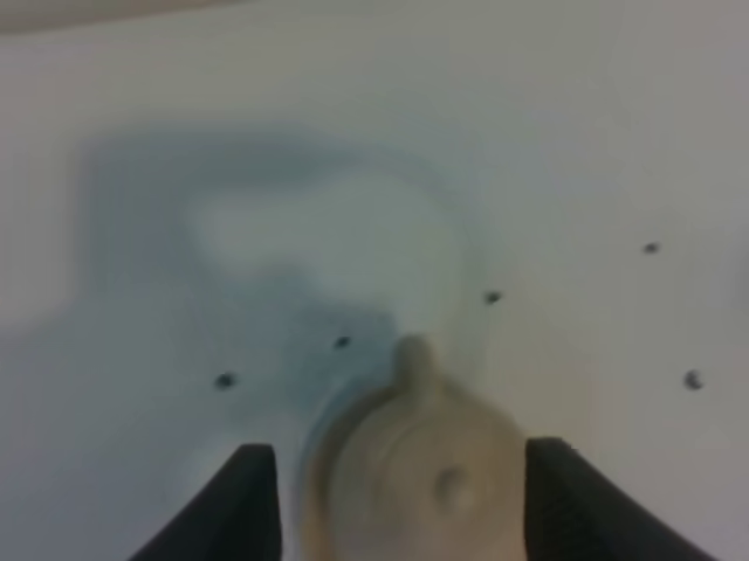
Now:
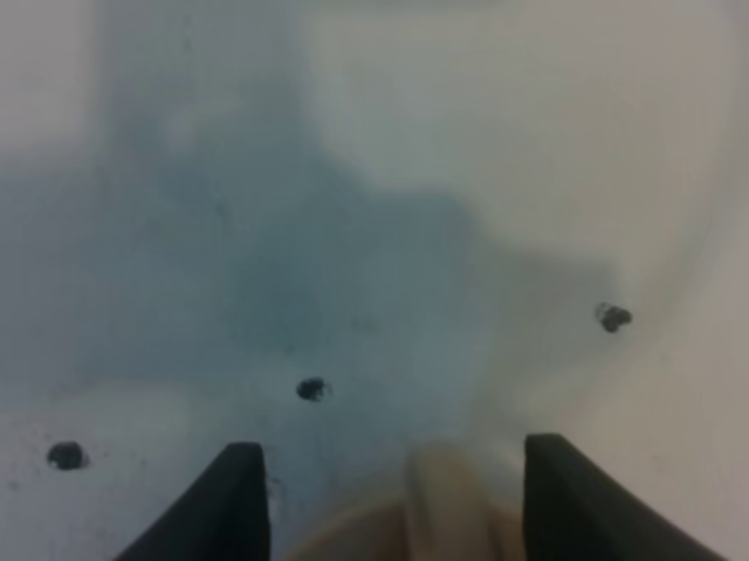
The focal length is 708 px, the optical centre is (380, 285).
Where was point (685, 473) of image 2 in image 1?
[521, 354]
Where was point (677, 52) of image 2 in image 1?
[488, 156]
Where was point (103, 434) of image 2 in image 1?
[229, 351]
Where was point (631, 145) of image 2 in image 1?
[472, 200]
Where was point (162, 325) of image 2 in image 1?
[253, 298]
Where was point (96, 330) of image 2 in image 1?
[222, 302]
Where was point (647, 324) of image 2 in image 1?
[492, 283]
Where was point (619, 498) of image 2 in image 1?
on the gripper
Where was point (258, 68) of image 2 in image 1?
[288, 178]
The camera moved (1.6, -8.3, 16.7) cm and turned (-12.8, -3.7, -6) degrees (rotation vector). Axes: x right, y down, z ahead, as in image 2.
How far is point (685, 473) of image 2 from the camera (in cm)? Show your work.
Same point in image 1: (521, 354)
Lens distortion: small
With the camera's turn undone = (521, 354) rotated by (12.8, 3.7, 6) degrees = (570, 212)
Parallax in y = 212 − 473 = -261 px
Pixels from centre = 212 − 285 = -73 px
Depth = (focal length × move down − pixels from centre × move ahead) ÷ parallax = (708 × (-8.3) − (-73) × 16.7) ÷ (-261) = (-5876.4 − (-1219.1)) ÷ (-261) = -4657.3 ÷ (-261) = 17.8 cm
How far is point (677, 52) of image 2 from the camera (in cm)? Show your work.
Same point in image 1: (488, 156)
Lens distortion: small
With the camera's turn undone = (488, 156) rotated by (12.8, 3.7, 6) degrees = (567, -4)
Parallax in x = 567 − 677 = -110 px
Pixels from centre = 567 − 380 = 187 px
Depth = (focal length × move right − pixels from centre × move ahead) ÷ parallax = (708 × 1.6 − 187 × 16.7) ÷ (-110) = (1132.8 − 3122.9) ÷ (-110) = -1990.1 ÷ (-110) = 18.1 cm
